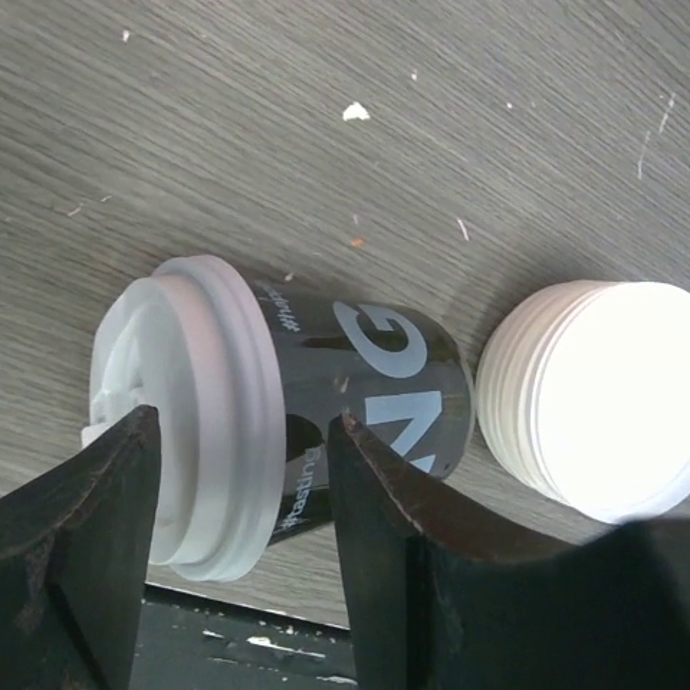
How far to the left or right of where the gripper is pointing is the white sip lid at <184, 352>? 0.014m to the left
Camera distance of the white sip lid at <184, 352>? About 0.147m
